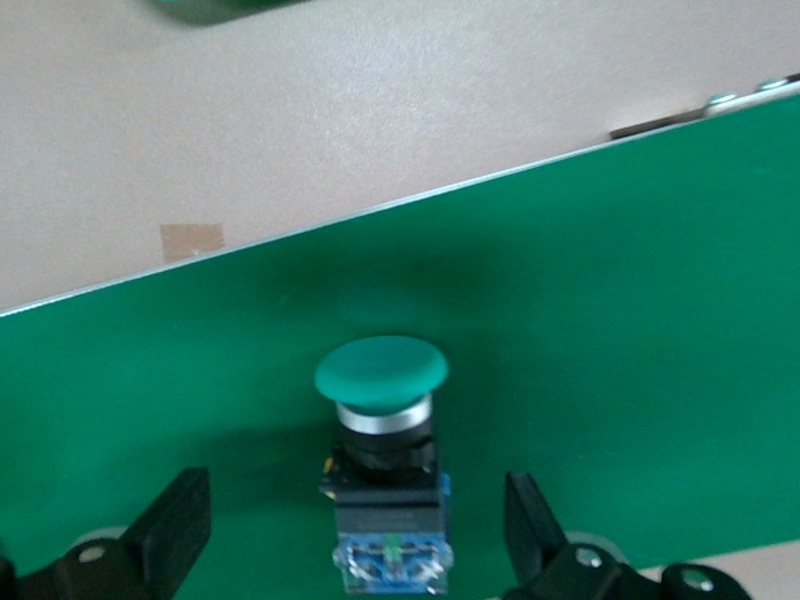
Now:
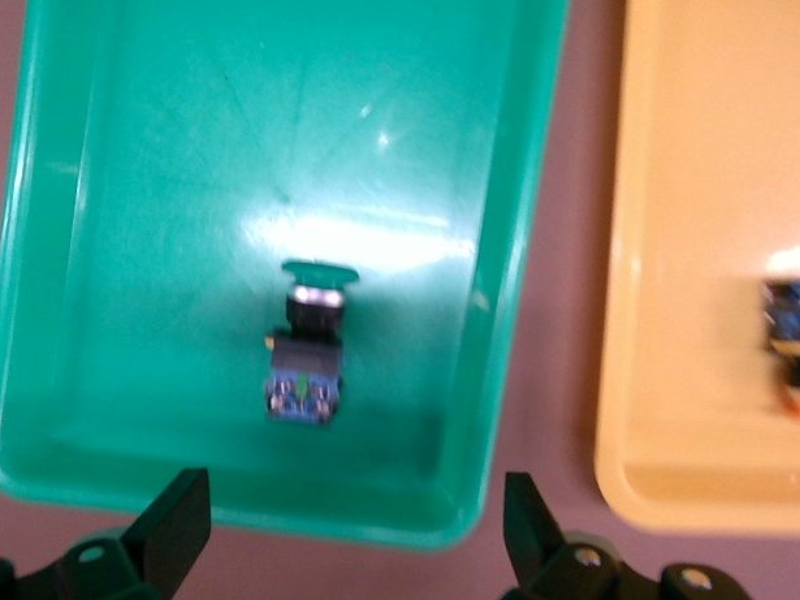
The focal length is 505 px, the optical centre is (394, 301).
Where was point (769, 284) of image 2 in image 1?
out of view
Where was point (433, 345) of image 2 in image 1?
out of view
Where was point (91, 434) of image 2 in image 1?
out of view
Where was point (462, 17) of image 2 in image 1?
out of view
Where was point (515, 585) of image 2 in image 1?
on the gripper
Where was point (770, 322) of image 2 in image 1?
out of view
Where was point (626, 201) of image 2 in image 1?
out of view
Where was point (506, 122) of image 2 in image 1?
out of view
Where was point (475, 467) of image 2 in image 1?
out of view
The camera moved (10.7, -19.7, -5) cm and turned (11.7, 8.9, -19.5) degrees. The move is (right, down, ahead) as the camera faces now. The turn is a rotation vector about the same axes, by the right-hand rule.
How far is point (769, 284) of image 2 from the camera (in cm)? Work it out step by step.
Match in image 1: out of view, so can't triangulate
Depth ≈ 28.3 cm
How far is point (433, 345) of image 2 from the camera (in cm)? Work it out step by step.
Match in image 1: out of view, so can't triangulate
Depth ≈ 27.5 cm
